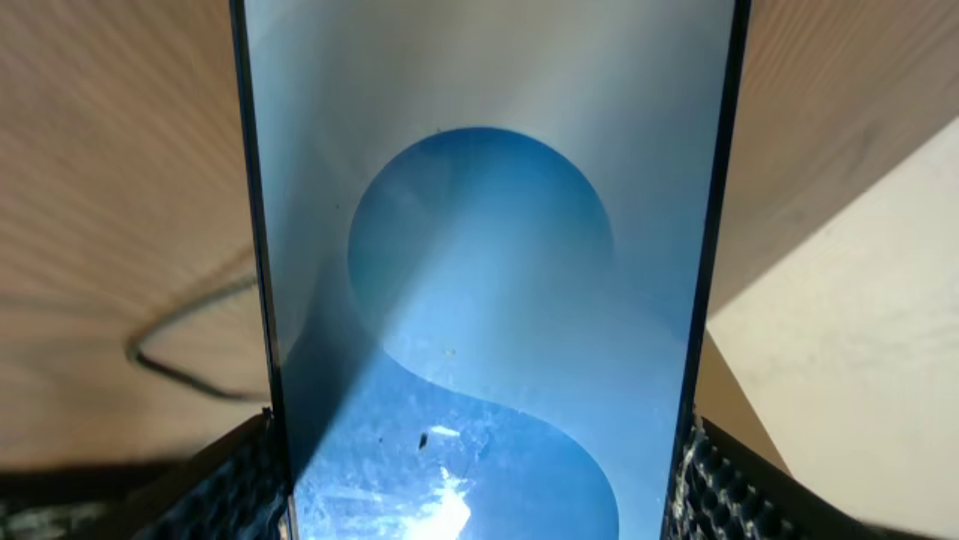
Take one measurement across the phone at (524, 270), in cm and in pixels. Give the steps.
True size ≈ 7.4 cm
Opposite edges: (259, 270), (711, 270)
Apparent size = 711 - 259 = 452 px
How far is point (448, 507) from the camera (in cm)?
9.1
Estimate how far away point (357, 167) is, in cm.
7.4
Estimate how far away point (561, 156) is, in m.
0.072
